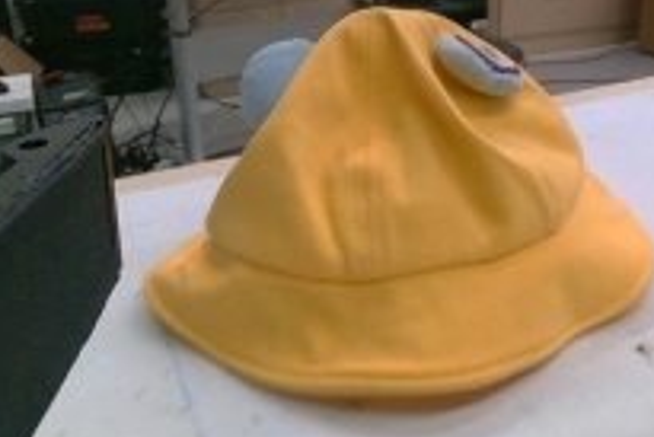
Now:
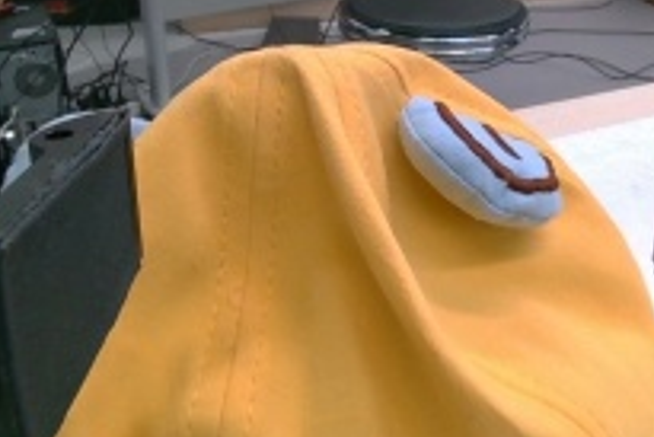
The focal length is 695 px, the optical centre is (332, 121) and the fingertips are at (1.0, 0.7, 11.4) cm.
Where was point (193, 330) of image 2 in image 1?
[343, 138]
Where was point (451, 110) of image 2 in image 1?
[462, 37]
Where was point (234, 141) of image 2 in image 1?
[357, 53]
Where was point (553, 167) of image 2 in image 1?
[518, 67]
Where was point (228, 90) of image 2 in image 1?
[353, 28]
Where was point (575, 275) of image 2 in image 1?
[534, 126]
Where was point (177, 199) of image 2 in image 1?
[332, 81]
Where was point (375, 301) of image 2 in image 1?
[431, 115]
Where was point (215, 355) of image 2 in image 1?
[356, 146]
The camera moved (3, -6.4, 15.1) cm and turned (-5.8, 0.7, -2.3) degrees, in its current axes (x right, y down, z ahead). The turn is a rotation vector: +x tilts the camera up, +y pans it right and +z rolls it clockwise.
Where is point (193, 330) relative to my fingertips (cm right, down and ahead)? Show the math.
Same point in image 1: (343, 138)
Lens distortion: small
Without the rotation = (343, 138) rotated by (5.8, -0.7, 2.3) degrees = (335, 68)
Parallax in y = 68 − 330 = -262 px
Pixels from centre = 68 − 121 = -53 px
Depth = (focal length × move down − pixels from centre × move ahead) ÷ parallax = (695 × (-6.4) − (-53) × 15.1) ÷ (-262) = (-4448 − (-800.3)) ÷ (-262) = -3647.7 ÷ (-262) = 13.9 cm
Right of the camera = (x − centre x) × depth ÷ focal length = (193 − 332) × 13.9 ÷ 695 = -2.8 cm
Down from the camera = (y − centre y) × depth ÷ focal length = (330 − 121) × 13.9 ÷ 695 = 4.2 cm
Offset = (right, down, depth) − fingertips = (-2.8, 4.2, 13.9) − (1.0, 0.7, 11.4) = (-3.8, 3.5, 2.5) cm
Between the fingers? no
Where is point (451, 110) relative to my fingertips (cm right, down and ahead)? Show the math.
Same point in image 1: (462, 37)
Lens distortion: small
Without the rotation = (462, 37) rotated by (5.8, -0.7, 2.3) degrees = (460, -30)
Parallax in y = -30 − 110 = -140 px
Pixels from centre = -30 − 121 = -151 px
Depth = (focal length × move down − pixels from centre × move ahead) ÷ parallax = (695 × (-6.4) − (-151) × 15.1) ÷ (-140) = (-4448 − (-2280.1)) ÷ (-140) = -2167.9 ÷ (-140) = 15.5 cm
Right of the camera = (x − centre x) × depth ÷ focal length = (451 − 332) × 15.5 ÷ 695 = 2.7 cm
Down from the camera = (y − centre y) × depth ÷ focal length = (110 − 121) × 15.5 ÷ 695 = -0.2 cm
Offset = (right, down, depth) − fingertips = (2.7, -0.2, 15.5) − (1.0, 0.7, 11.4) = (1.7, -0.9, 4.1) cm
Between the fingers? no
